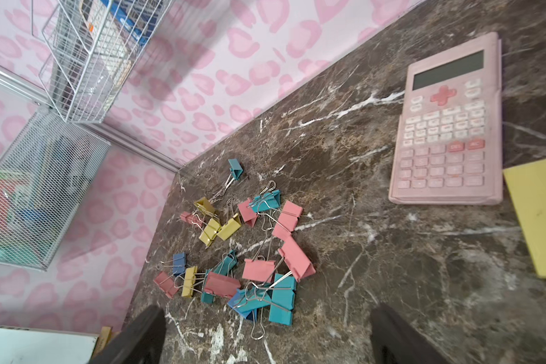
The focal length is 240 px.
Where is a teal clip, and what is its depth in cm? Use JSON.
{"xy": [234, 164], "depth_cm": 51.4}
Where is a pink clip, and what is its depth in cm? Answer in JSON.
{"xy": [297, 261], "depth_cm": 28.7}
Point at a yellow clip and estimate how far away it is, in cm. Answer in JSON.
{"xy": [232, 226], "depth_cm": 43.8}
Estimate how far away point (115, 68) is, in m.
0.401
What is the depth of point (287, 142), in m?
0.433
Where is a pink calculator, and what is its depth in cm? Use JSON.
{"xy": [447, 144], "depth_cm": 21.7}
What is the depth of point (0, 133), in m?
0.618
